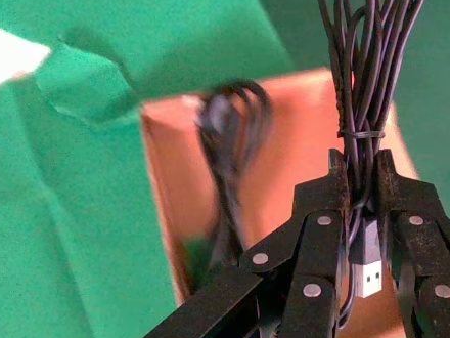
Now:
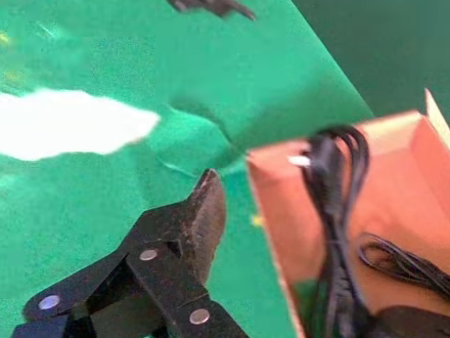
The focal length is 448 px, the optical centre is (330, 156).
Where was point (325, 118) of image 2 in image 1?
[240, 63]
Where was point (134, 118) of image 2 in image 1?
[21, 50]
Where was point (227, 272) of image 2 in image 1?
[115, 226]
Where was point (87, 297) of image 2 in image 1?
on the gripper
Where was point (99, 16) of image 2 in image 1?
out of view
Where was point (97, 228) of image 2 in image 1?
out of view
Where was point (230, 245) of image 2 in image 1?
[120, 197]
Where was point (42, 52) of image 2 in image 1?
out of view
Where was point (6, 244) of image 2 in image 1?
out of view
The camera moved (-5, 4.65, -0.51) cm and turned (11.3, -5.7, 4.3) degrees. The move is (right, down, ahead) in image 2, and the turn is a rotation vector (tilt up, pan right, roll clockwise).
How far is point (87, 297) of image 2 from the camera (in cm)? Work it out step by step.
Match in image 1: it moves with the camera, so can't triangulate
Estimated depth ≈ 9.0 cm
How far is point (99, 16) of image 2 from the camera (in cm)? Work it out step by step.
Match in image 1: out of view, so can't triangulate
Estimated depth ≈ 53.7 cm
